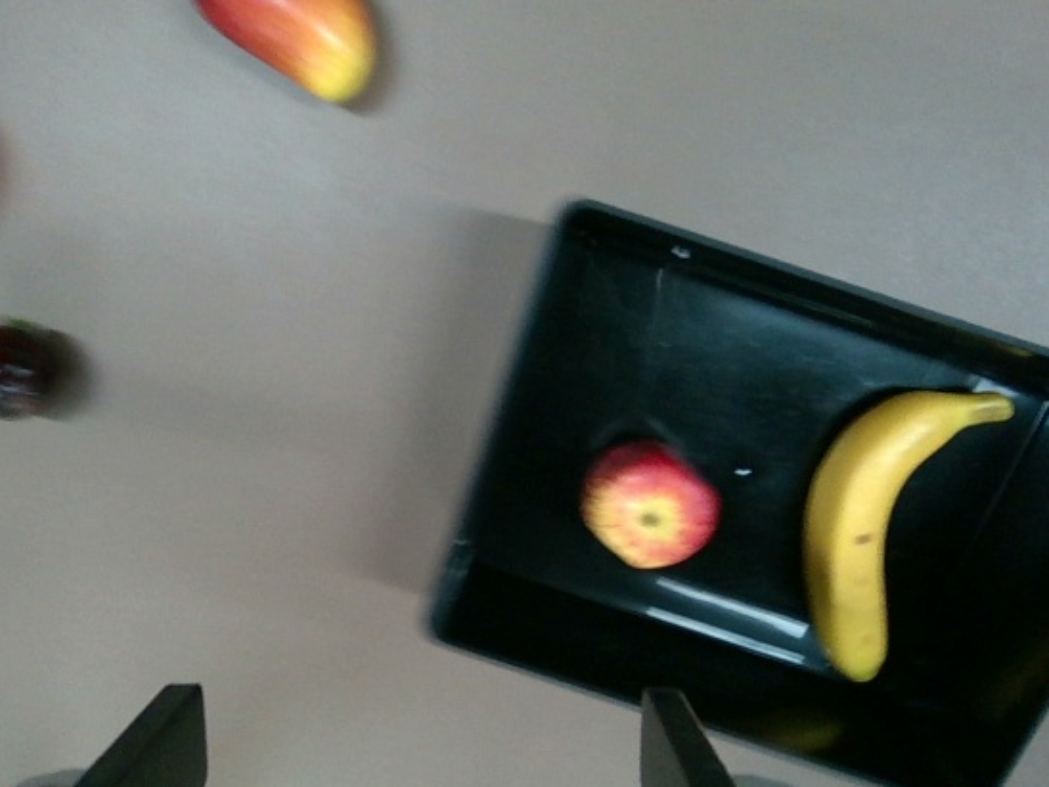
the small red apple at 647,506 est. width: 7.7 cm
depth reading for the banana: 41.8 cm
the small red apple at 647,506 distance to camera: 40.8 cm
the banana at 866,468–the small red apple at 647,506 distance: 12.9 cm
